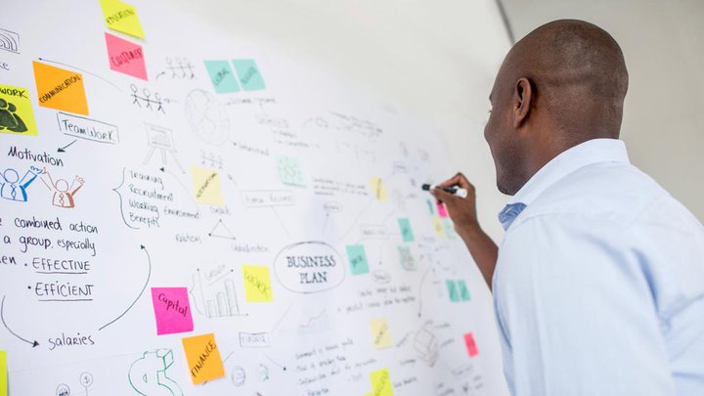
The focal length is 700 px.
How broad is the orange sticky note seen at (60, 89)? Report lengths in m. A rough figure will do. roughly 0.06 m
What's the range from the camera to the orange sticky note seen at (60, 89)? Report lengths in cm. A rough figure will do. 100 cm from the camera.
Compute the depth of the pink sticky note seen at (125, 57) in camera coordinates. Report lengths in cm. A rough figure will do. The camera is 110 cm from the pink sticky note seen at (125, 57).
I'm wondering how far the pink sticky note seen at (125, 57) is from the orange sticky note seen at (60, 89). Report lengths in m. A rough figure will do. Estimated: 0.14 m.
